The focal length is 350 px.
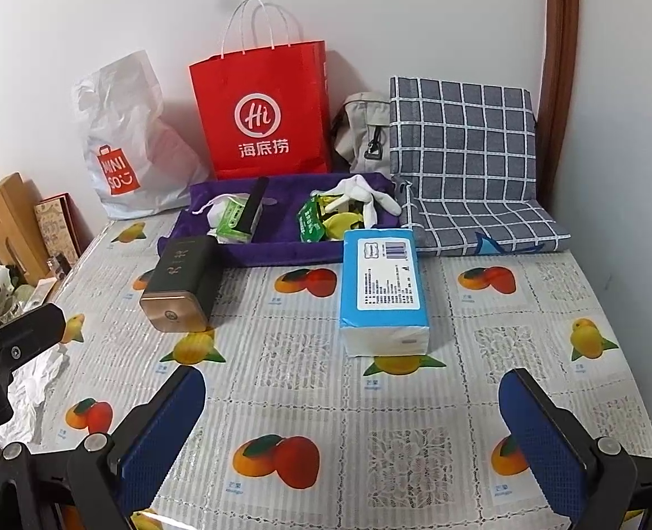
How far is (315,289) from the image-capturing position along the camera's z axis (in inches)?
17.78

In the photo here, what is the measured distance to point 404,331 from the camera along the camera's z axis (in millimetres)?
330

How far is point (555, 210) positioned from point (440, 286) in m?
0.482

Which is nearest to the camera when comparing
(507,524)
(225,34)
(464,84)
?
(507,524)

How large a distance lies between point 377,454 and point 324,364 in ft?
0.377

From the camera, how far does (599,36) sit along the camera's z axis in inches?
14.95

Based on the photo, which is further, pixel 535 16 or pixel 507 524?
pixel 535 16

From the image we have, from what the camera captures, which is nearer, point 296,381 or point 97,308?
point 296,381

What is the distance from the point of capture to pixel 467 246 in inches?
17.86

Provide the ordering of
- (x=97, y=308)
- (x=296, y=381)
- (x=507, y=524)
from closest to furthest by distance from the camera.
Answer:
(x=507, y=524)
(x=296, y=381)
(x=97, y=308)

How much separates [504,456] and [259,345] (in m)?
0.291

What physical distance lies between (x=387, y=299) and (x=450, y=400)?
12.3cm

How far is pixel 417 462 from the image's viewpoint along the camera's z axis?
0.882ft

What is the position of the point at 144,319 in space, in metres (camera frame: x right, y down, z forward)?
(-0.258, 0.076, 0.438)

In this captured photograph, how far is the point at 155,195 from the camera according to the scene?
23.65 inches

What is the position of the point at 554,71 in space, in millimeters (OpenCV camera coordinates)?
(470, -414, 524)

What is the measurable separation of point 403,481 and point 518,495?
110mm

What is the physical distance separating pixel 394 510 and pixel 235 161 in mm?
611

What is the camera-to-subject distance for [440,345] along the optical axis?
1.192 feet

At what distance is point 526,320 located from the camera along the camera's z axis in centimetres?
37.2

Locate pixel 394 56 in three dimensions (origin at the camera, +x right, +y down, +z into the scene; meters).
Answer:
(0.129, -0.416, 0.590)

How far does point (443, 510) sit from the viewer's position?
0.753ft

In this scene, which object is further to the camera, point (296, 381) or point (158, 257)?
point (158, 257)
